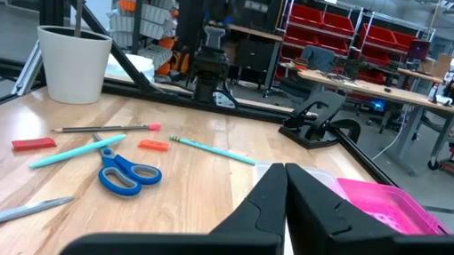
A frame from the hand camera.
- Does the straight-line distance between the gripper's fingertips and the teal pen at (92,146) exceed 200 mm?
= yes
- Horizontally in the image, which side of the gripper is the red eraser at (44,142) on?
= left
